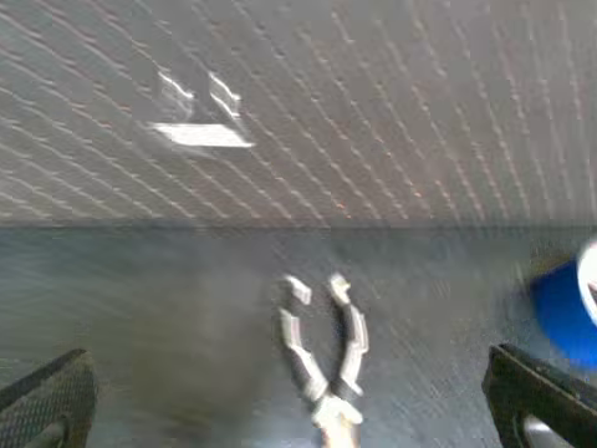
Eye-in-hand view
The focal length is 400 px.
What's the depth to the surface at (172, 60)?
22.3 centimeters.
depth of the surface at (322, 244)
33.6 centimeters.
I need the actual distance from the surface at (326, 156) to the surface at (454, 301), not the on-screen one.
16.6 centimeters.
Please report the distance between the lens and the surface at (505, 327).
34.1 centimeters.
